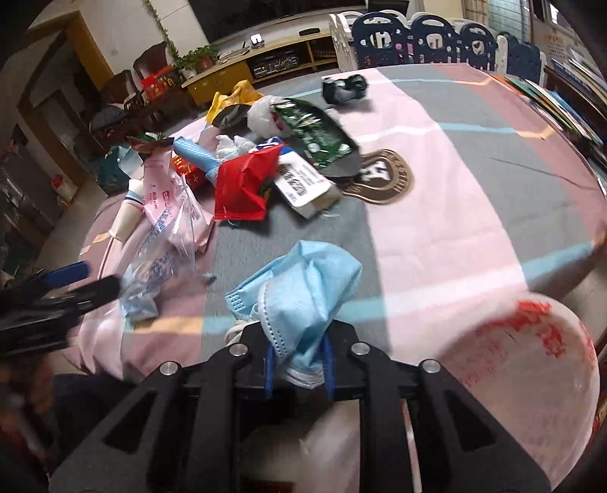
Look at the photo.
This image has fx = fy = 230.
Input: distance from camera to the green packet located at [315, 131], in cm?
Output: 22.4 cm
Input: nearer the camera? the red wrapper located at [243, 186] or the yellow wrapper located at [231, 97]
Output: the red wrapper
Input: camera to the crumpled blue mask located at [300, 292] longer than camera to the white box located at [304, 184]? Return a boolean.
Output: false
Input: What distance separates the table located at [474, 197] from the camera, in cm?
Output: 17.7 cm
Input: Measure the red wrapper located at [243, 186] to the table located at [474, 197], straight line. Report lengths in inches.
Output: 8.8 in
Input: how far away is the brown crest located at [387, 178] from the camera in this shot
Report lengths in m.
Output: 0.214 m
